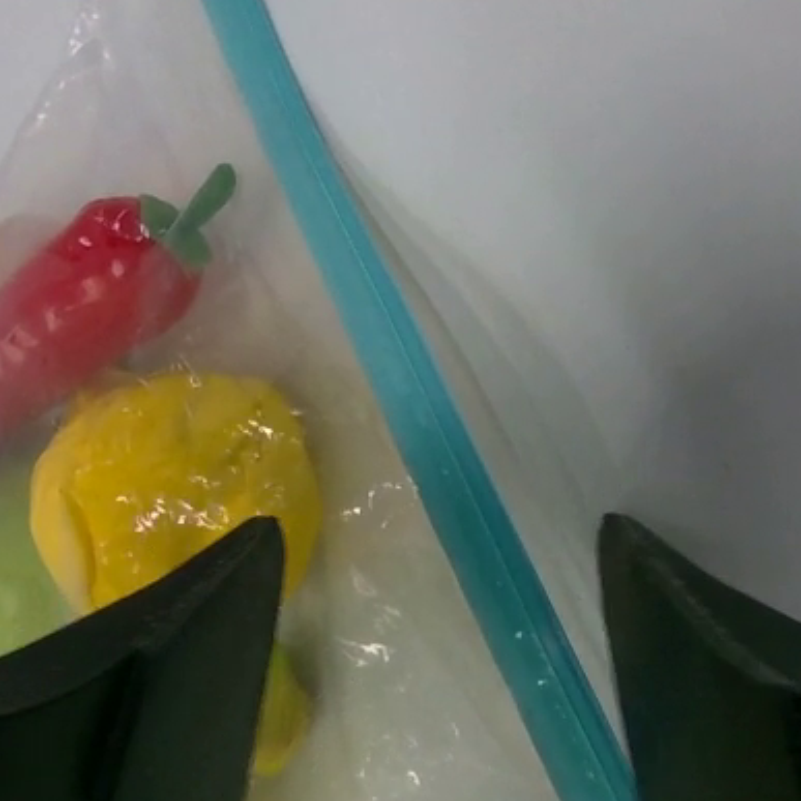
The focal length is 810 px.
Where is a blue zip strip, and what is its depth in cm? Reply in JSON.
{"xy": [561, 713], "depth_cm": 14.2}
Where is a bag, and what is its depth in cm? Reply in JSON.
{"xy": [52, 412], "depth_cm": 18.9}
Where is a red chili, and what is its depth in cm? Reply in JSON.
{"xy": [116, 278], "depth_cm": 17.8}
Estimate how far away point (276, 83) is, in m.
0.188
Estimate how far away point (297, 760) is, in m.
0.210
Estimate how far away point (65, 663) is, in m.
0.078
